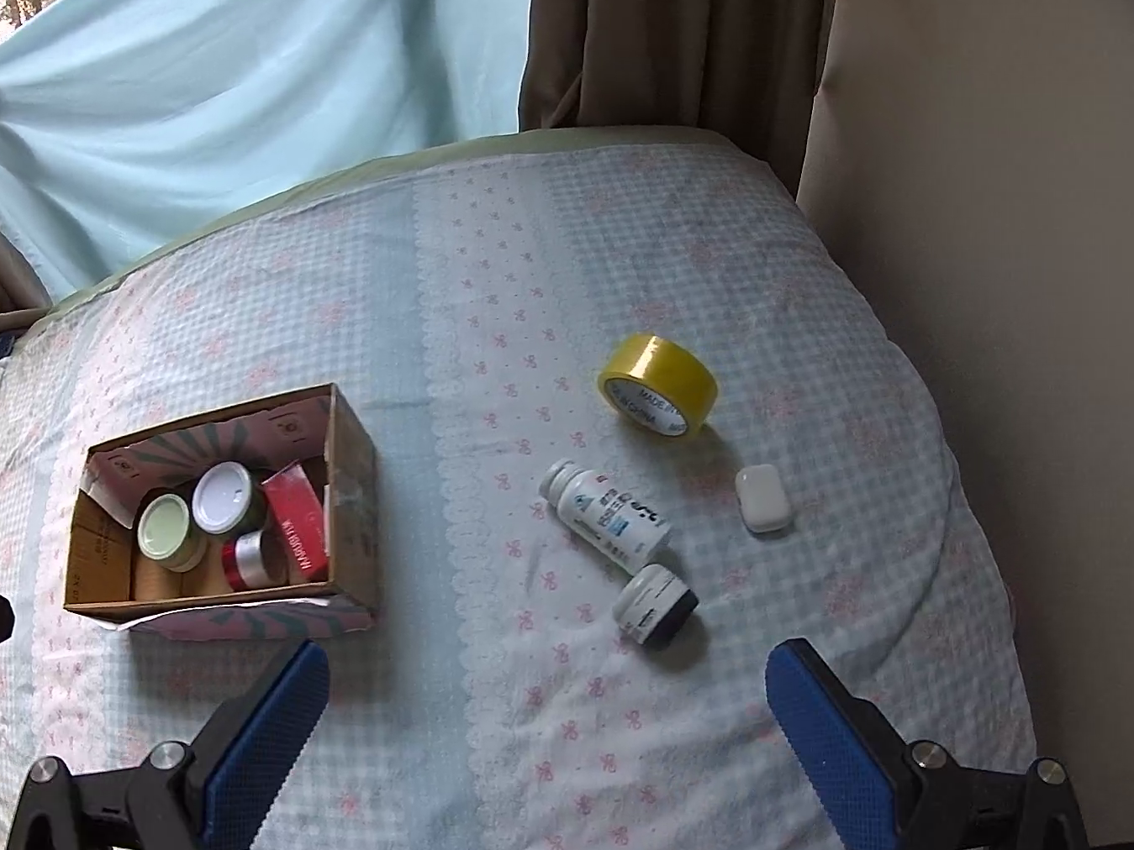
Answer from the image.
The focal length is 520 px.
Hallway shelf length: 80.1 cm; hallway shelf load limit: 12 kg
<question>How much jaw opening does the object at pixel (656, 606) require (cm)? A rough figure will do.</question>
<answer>5 centimetres</answer>
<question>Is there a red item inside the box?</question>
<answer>Yes, there is a red item in the box.</answer>
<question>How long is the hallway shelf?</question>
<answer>The hallway shelf is 80.1 cm long.</answer>
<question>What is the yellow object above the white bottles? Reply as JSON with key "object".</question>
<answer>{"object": "roll of tape"}</answer>
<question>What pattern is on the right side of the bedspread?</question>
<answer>Blue-and-white checks</answer>
